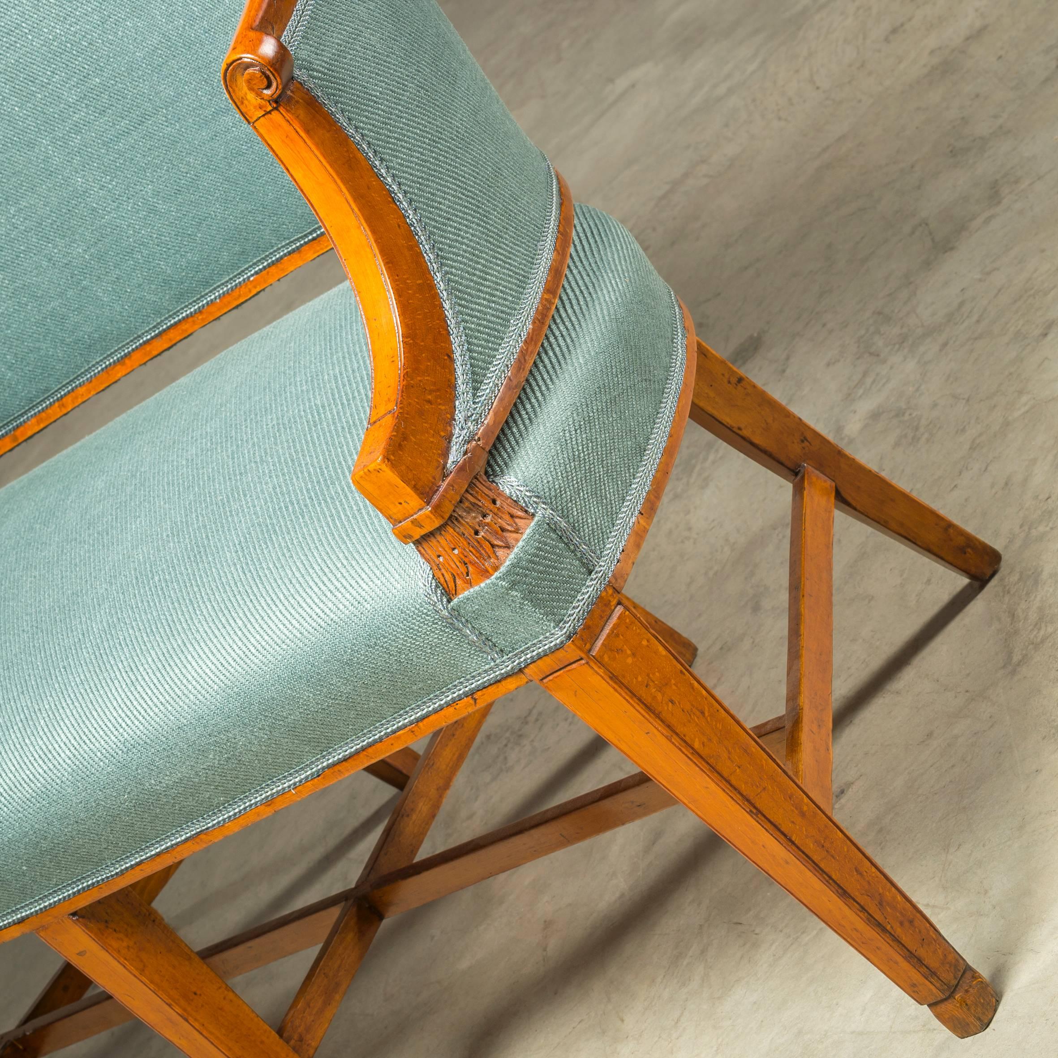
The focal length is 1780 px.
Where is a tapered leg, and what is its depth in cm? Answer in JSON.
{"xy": [755, 806], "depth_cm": 104.3}
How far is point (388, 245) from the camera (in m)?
0.914
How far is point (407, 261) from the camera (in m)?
0.924
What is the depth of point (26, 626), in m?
1.145
